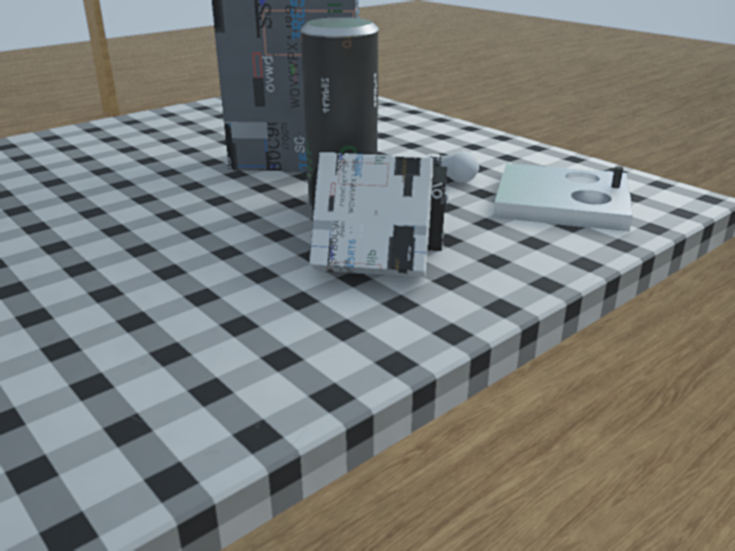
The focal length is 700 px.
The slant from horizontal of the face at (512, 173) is 0 deg.
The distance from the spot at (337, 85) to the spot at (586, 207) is 7.7 inches.
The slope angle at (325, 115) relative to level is 90 deg.
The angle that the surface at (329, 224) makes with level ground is 53 deg.
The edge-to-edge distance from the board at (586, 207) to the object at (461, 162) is 0.8 inches.
